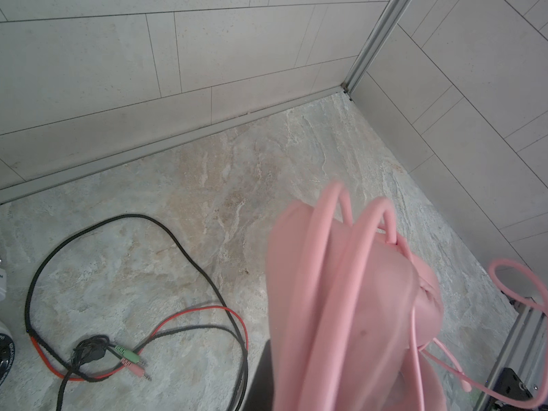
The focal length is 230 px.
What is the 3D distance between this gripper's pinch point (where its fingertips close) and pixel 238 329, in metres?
0.304

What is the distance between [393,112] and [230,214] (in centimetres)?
56.3

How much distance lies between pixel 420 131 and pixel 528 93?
20.5 cm

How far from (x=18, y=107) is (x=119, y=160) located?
0.138 meters

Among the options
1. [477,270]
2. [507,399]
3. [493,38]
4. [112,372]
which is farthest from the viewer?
[477,270]

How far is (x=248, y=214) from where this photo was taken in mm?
447

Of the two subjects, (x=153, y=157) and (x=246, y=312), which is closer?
(x=246, y=312)

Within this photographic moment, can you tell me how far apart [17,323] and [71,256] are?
92 millimetres

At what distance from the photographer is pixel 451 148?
0.593 meters

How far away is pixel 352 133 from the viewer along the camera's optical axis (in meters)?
0.635

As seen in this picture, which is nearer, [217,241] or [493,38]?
[217,241]

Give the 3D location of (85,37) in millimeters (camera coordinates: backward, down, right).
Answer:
(-298, -192, -231)

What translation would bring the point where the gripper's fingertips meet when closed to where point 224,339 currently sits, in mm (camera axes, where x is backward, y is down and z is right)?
(-257, 139, -78)

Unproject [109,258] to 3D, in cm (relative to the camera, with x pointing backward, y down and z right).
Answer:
(-35.4, 7.7, -25.2)

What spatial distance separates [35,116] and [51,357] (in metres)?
0.301

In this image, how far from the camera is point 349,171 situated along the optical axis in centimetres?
57.1

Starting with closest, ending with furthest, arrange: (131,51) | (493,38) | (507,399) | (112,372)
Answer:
1. (112,372)
2. (131,51)
3. (507,399)
4. (493,38)

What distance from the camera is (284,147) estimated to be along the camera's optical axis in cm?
54.5

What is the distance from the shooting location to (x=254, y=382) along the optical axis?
6.6cm

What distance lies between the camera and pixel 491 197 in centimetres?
56.1

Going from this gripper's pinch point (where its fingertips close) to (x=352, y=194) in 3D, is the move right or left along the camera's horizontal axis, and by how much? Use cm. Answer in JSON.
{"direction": "right", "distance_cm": 18.4}

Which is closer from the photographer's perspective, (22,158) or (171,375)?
(171,375)

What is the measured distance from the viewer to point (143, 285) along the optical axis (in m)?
0.350

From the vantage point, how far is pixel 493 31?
0.468m

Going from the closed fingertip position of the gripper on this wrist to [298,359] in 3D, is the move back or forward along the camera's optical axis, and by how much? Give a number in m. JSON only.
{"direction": "back", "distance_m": 0.037}

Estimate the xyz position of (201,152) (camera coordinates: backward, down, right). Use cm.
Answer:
(-47.6, -9.8, -14.7)

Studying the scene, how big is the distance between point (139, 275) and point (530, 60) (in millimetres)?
784
